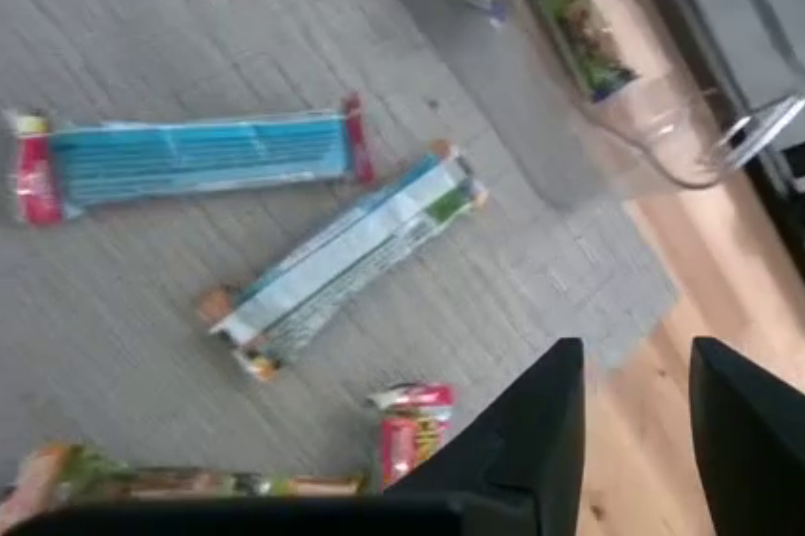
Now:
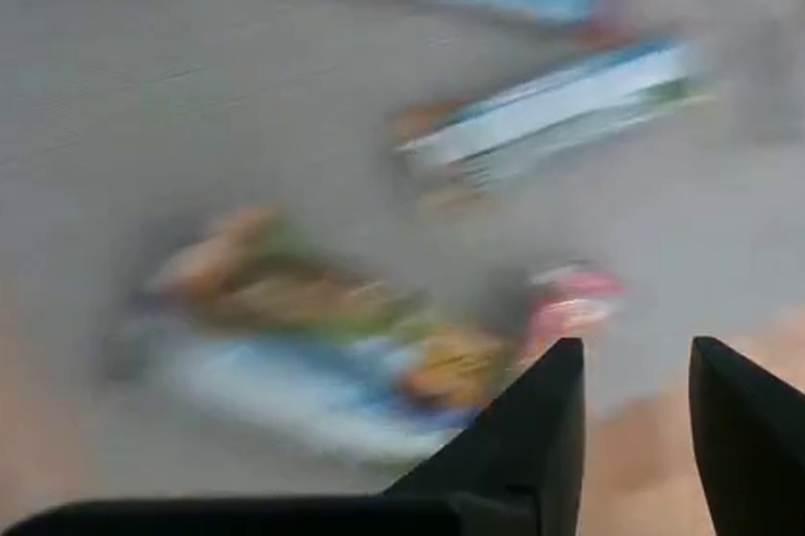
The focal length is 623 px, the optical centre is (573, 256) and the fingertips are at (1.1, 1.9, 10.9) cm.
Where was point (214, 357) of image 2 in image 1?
out of view
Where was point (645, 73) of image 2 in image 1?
[424, 192]
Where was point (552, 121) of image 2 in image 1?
[348, 263]
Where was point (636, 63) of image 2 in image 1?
[412, 187]
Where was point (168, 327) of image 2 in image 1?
out of view
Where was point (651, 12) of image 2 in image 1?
[411, 141]
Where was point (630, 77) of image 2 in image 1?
[411, 200]
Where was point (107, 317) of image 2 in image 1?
out of view
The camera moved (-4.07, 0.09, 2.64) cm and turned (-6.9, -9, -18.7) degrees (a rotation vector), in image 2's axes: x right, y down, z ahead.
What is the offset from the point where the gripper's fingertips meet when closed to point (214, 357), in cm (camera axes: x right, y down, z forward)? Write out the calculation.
Match in image 1: out of view, so can't triangulate
Depth: about 22.8 cm
Right of the camera: about -13.3 cm
Down from the camera: about 3.7 cm
Offset = (right, down, depth) - fingertips = (-13.3, 3.7, 22.8) - (1.1, 1.9, 10.9) = (-14.4, 1.8, 11.9) cm
Would closing now pinch that exact spot? no
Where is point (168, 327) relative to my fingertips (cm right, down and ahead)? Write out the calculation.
Match in image 1: out of view, so can't triangulate
Depth: about 22.7 cm
Right of the camera = (x - centre x) * depth / focal length = (168 - 573) * 22.7 / 623 = -14.8 cm
Down from the camera = (y - centre y) * depth / focal length = (327 - 256) * 22.7 / 623 = 2.6 cm
Offset = (right, down, depth) - fingertips = (-14.8, 2.6, 22.7) - (1.1, 1.9, 10.9) = (-15.9, 0.7, 11.8) cm
Would closing now pinch that exact spot? no
